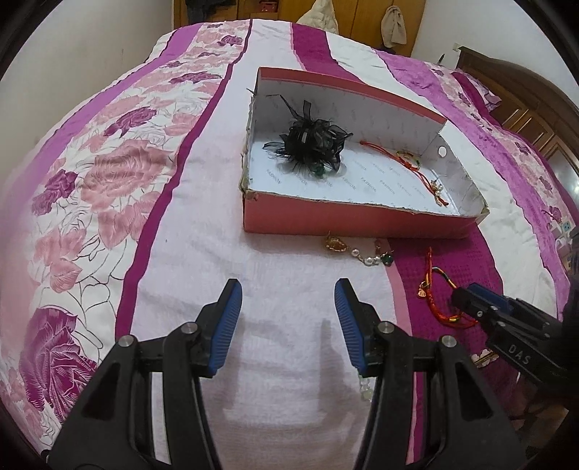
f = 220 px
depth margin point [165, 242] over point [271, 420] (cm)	5.9
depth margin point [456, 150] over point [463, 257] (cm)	16.1
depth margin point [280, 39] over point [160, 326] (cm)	60.2
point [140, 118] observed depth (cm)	24.8
